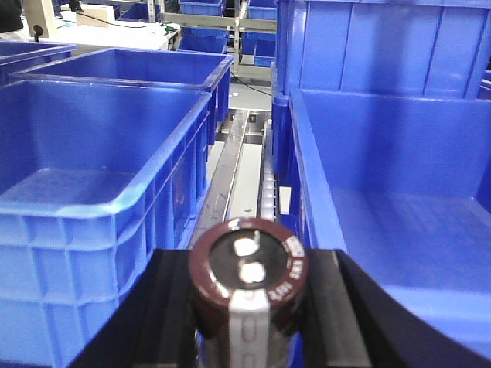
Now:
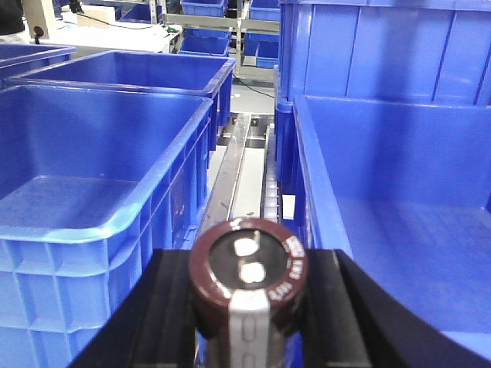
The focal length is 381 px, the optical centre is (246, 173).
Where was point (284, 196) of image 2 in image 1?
[280, 188]
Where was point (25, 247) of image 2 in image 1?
[38, 222]
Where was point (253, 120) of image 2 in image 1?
[251, 116]
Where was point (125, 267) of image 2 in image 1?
[131, 244]
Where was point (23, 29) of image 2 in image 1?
[21, 27]
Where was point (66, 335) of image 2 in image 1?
[76, 307]
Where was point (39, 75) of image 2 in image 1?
[42, 70]
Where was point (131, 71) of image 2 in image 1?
[130, 68]
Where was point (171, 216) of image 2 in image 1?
[172, 203]
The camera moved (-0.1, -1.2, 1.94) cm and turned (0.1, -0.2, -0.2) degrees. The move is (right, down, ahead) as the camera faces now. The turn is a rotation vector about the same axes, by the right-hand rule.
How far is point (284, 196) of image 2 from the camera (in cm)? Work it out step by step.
In image 1: (280, 188)
Lens distortion: small
With the camera's turn undone = (280, 188) rotated by (-0.1, 0.2, 0.2) degrees = (281, 189)
Parallax in y = 189 - 196 = -7 px, too small to triangulate
Depth by eye ≈ 66.2 cm
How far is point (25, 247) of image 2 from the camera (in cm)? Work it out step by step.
In image 1: (38, 222)
Lens distortion: small
With the camera's turn undone = (38, 222) rotated by (-0.1, 0.2, 0.2) degrees = (40, 222)
Parallax in y = 222 - 247 = -25 px
Pixels from centre = 222 - 173 = 49 px
Depth = (focal length * move down - pixels from centre * move ahead) / parallax = (381 * (-1.2) - 49 * 1.94) / (-25) = (-457.2 - 95.06) / (-25) = -552.26 / (-25) = 22.1 cm
